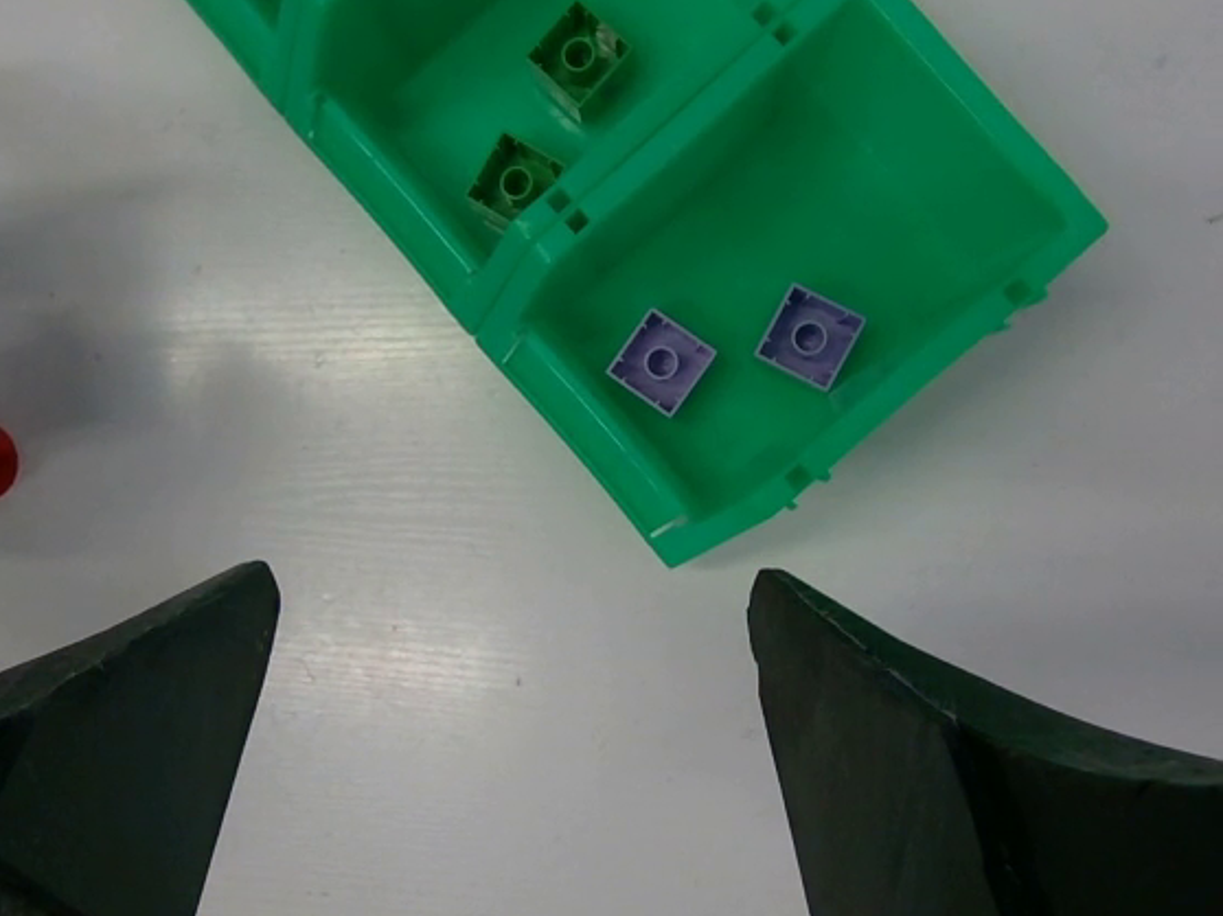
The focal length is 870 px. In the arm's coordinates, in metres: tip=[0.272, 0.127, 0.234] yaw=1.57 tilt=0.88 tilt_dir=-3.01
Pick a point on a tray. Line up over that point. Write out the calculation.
Tray: pixel (873, 200)
Going straight down, the gripper lands at: (619, 520)
Error right in the picture ≈ 0.101 m
Error up in the picture ≈ 0.127 m
Picture right, in the arm's axes = (cos(yaw), sin(yaw)) = (cos(1.57), sin(1.57)) = (0.001, 1.000)
Picture up, in the arm's axes = (-sin(yaw), cos(yaw)) = (-1.000, 0.001)
Move = error right × picture right + error up × picture up = 0.101 × (0.001, 1.000) + 0.127 × (-1.000, 0.001) = (-0.127, 0.101) m
Goal = tip + move = (0.272, 0.127) + (-0.127, 0.101) = (0.145, 0.228) m
Length of the move = √((-0.127)² + 0.101²) = 0.162 m
Lined up to begin with (within 0.02 m)? 0.162 ≥ 0.02, so no
